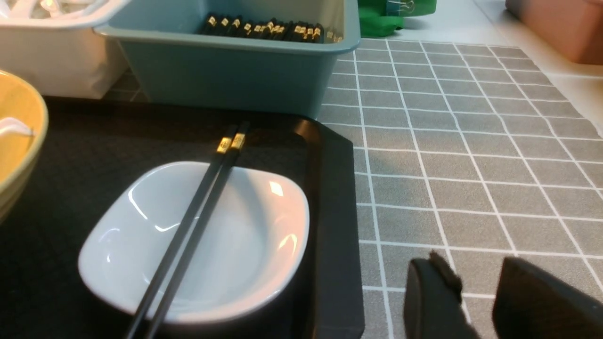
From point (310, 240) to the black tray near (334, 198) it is 4 centimeters.
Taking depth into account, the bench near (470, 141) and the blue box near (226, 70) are 24 centimeters apart.
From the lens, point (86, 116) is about 40 centimeters away.
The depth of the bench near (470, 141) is 41 centimeters.
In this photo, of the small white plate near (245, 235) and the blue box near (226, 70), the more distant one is the blue box.
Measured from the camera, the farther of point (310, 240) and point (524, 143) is point (524, 143).
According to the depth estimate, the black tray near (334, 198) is 29 centimeters from the camera.
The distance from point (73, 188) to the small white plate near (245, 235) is 14 centimeters.
